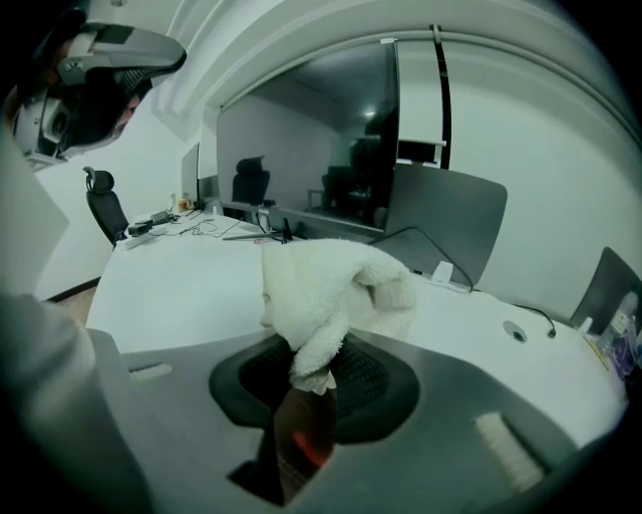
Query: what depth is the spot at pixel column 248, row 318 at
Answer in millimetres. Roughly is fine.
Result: 193
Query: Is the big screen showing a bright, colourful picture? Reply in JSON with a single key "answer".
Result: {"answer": "no"}
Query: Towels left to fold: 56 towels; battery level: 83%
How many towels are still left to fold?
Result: 56 towels
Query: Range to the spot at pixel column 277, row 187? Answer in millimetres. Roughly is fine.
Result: 326
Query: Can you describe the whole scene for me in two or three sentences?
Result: This is a wide-angle view of an office-like room with white walls, a long white desk and a large dark screen behind it. A fluffy white cloth is held up in front of the camera by the gripper. There are cables and small items on the desk, and a black office chair stands off to the left.
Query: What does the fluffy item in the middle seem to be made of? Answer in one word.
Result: Fabric
